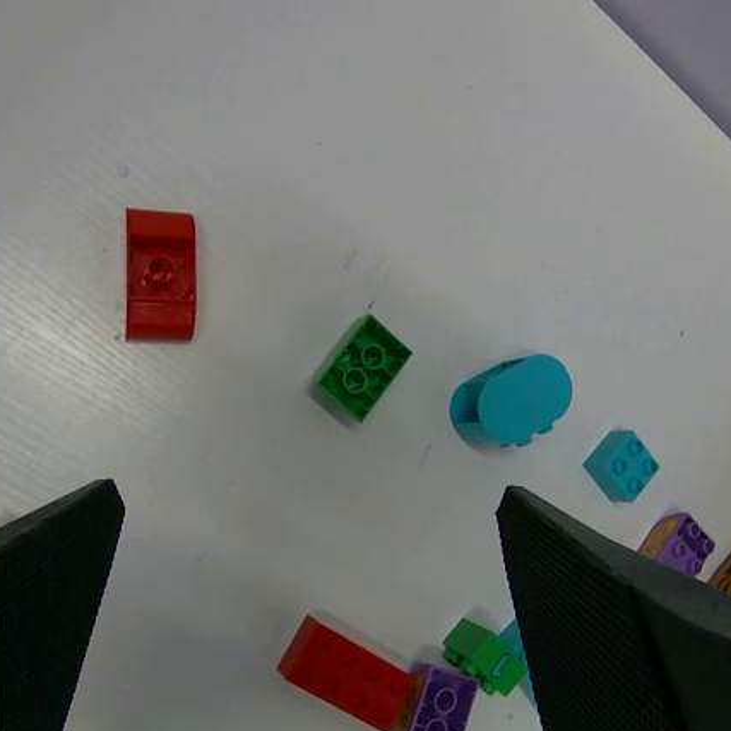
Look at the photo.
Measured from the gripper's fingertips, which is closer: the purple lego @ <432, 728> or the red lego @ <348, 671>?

The red lego

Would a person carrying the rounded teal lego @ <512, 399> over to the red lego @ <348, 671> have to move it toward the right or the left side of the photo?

Left

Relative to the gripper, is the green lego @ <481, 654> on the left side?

Nope

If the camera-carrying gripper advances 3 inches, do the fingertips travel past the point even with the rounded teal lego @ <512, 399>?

Nope

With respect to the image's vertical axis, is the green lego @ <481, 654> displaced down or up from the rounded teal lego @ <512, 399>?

Down

